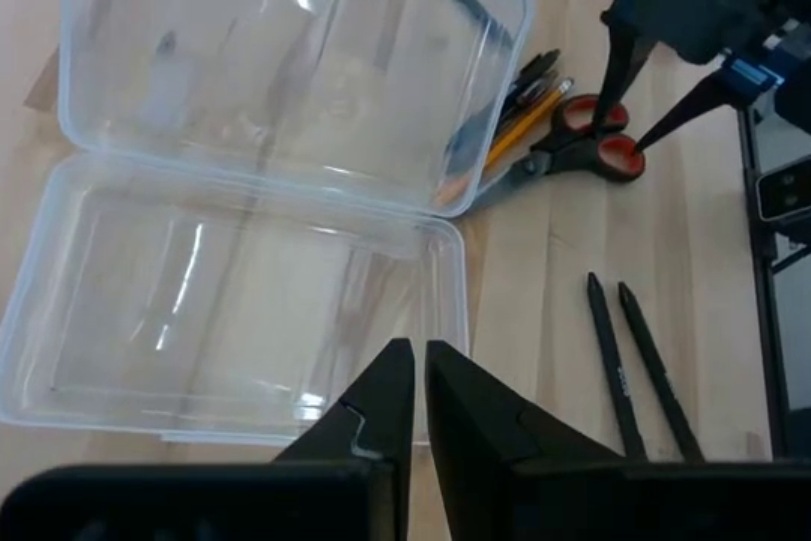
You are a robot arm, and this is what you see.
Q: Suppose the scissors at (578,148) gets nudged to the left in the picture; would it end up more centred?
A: yes
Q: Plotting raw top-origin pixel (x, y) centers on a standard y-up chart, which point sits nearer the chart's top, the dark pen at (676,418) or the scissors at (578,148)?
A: the dark pen
